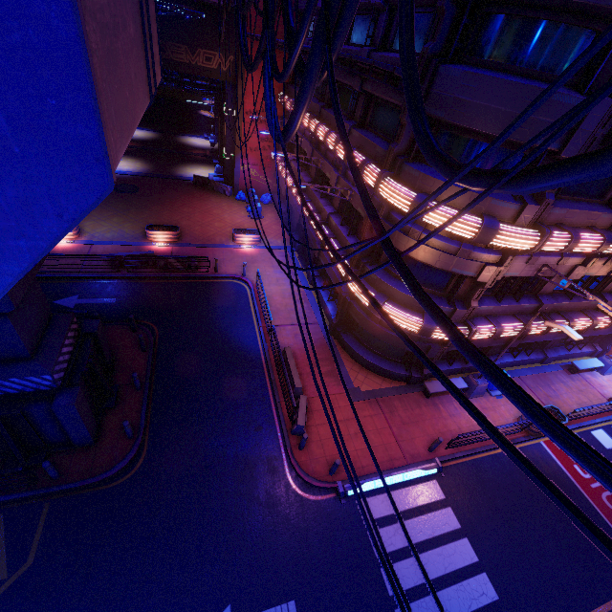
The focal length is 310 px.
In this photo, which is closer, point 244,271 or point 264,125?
point 244,271

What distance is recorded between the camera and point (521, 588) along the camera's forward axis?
10.8 metres

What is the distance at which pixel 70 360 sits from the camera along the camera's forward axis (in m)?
10.9

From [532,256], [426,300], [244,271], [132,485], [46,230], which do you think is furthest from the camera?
[244,271]

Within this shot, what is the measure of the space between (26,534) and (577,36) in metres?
21.4

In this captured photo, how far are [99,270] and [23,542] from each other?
46.1 ft

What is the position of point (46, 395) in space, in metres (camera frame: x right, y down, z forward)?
(-8.38, 2.89, 9.88)

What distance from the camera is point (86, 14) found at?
3322 mm

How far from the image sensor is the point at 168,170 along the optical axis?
32.9 metres

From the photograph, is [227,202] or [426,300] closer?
[426,300]

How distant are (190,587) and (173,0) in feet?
113

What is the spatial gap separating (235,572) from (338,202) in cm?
1745

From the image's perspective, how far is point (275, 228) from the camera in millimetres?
27547

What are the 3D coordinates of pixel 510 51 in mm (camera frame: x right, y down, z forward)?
(5932, -7404, 8891)

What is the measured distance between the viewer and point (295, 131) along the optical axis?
466 centimetres

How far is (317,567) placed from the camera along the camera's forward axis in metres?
10.1

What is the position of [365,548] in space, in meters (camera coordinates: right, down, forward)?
(2.10, 8.53, 10.77)

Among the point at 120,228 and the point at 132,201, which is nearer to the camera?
the point at 120,228

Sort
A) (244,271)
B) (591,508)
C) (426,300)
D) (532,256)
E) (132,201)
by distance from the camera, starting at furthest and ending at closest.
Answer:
(132,201), (244,271), (591,508), (532,256), (426,300)

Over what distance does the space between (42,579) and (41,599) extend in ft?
1.46

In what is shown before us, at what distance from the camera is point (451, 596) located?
10.2 metres

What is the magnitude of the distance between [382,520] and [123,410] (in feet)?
36.5

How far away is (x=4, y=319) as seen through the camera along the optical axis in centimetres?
815
